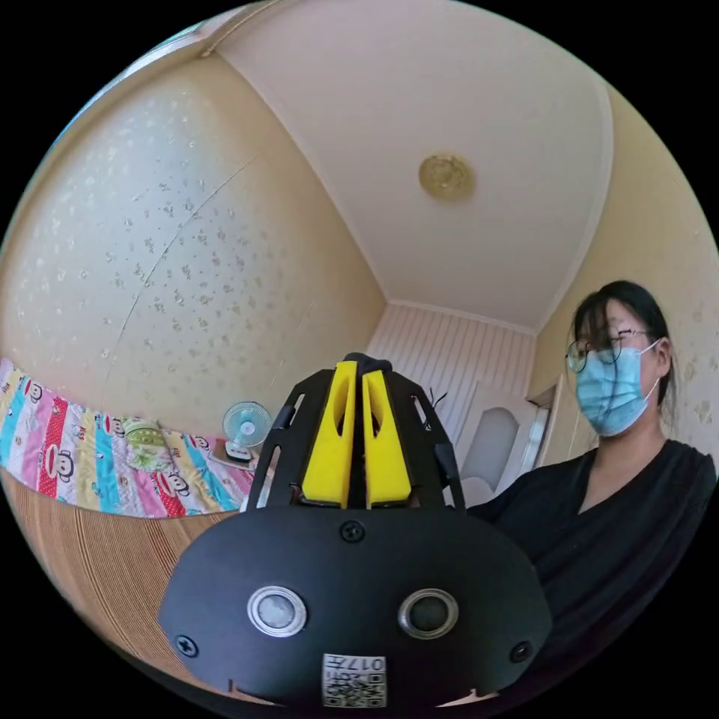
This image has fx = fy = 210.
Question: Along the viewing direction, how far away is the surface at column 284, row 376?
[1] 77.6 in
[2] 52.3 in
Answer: 1

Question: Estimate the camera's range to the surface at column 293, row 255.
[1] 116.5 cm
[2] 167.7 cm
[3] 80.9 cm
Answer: 2

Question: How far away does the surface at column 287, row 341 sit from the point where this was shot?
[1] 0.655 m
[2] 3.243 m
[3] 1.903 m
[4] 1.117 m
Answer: 3

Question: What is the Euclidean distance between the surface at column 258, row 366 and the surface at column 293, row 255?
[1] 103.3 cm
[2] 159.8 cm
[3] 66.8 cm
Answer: 1

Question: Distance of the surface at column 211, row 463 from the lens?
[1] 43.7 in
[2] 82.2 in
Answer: 1

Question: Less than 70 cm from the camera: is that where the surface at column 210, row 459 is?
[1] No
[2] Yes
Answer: 1

